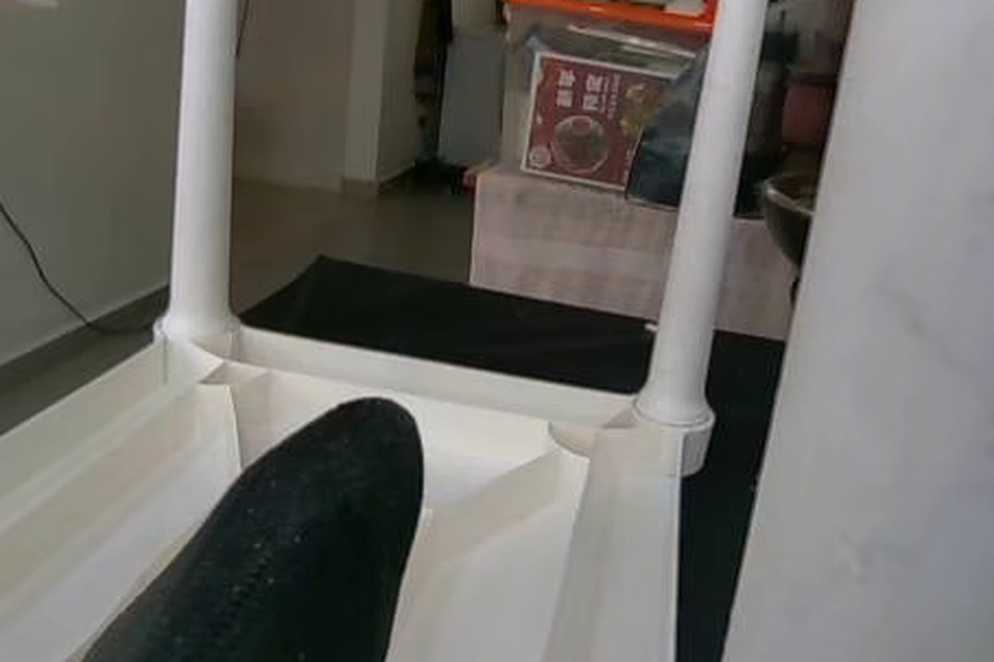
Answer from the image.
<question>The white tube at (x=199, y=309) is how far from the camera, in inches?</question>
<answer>22.9 in</answer>
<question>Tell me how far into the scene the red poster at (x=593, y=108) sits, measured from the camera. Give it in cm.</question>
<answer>133.6 cm</answer>
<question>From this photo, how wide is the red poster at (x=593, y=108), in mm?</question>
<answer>165 mm</answer>
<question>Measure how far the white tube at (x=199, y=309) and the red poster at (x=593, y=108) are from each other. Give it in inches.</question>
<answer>32.5 in</answer>
